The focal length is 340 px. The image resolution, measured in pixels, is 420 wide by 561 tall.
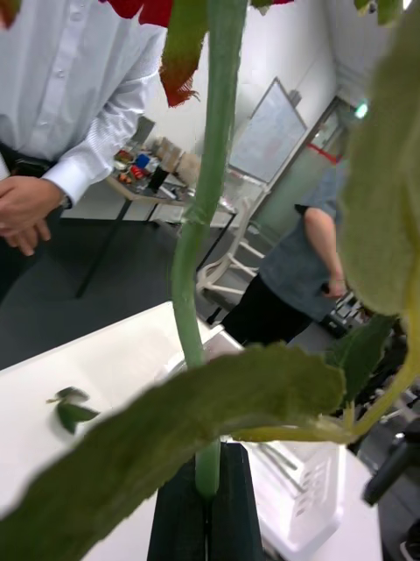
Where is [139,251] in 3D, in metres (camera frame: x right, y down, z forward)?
(-0.604, -0.260, 3.022)

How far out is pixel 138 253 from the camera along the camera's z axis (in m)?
2.96

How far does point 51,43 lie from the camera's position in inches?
22.99

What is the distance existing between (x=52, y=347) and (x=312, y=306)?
1204mm

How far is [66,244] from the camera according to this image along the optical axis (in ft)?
7.98

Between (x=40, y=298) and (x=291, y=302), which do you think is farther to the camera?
(x=40, y=298)

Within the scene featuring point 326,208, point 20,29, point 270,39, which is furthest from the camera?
point 270,39

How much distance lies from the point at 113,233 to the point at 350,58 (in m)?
4.28

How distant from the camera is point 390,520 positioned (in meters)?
2.05

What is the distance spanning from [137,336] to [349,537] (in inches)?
23.60

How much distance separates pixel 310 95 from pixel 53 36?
4.80 meters

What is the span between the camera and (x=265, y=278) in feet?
4.71

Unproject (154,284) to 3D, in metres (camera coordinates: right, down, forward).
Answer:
(-0.421, 0.029, 2.693)

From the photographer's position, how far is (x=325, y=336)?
13.849ft

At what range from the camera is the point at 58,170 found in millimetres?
658

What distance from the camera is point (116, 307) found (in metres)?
2.17

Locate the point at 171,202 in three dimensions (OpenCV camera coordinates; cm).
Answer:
(-22.5, -47.7, 208.2)

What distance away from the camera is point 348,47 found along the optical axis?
418.2cm

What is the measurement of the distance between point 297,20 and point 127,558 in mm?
4214

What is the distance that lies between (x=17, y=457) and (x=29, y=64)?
24.69 inches

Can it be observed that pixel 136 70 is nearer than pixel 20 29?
No

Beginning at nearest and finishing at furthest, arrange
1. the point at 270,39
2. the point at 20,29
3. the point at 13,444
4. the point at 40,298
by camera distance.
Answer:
the point at 13,444 → the point at 20,29 → the point at 40,298 → the point at 270,39

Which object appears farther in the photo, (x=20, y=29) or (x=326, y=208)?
(x=326, y=208)
